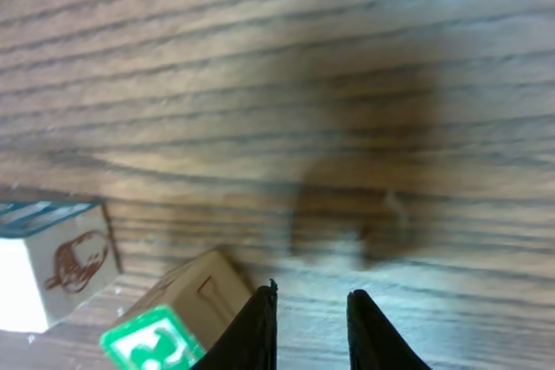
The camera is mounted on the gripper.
Which way should the wrist camera pan, right or left, to push the whitish cube at (57,264) out of the image soonest?
Answer: Right.
If the green-faced cube at (171,328) and the whitish cube at (57,264) swapped places, which way would the green-faced cube at (171,328) have to move across the image, right or left?
Answer: Left.
With respect to the green-faced cube at (171,328), does a leftward slide of the gripper in the camera image move it away from it or toward it?
Answer: Toward it.
